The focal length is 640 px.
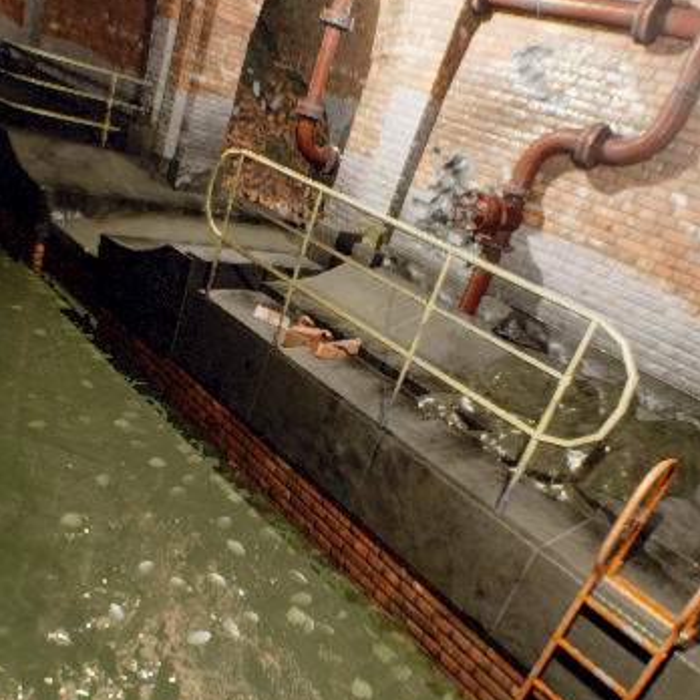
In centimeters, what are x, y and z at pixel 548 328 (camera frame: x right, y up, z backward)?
(178, 18, -596)

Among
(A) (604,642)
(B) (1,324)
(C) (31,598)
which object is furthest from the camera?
(B) (1,324)

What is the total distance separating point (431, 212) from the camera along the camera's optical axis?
6.86 metres

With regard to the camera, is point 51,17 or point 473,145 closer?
point 473,145

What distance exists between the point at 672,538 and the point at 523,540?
111cm

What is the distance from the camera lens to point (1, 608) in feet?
24.7

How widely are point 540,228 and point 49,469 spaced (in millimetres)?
7048

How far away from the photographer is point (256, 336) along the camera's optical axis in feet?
17.4

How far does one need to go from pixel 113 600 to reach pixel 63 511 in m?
1.47

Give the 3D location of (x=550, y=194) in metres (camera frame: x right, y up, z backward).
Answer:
(1.80, 1.41, -6.01)

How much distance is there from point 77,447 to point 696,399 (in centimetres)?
659

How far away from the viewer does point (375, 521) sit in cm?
449

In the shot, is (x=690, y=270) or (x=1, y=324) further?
(x=1, y=324)

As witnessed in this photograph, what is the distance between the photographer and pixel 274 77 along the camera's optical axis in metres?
14.3

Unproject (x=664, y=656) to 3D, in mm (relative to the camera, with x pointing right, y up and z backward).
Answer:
(1575, -1551, -3277)

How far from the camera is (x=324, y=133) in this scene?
48.0 ft

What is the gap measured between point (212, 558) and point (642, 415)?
156 inches

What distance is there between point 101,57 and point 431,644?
11087 millimetres

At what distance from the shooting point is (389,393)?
16.8 feet

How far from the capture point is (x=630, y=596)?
356 cm

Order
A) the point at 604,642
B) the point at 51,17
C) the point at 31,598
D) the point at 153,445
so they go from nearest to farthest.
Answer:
1. the point at 604,642
2. the point at 153,445
3. the point at 31,598
4. the point at 51,17

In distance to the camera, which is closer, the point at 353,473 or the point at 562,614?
the point at 562,614

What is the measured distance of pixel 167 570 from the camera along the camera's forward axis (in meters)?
6.42
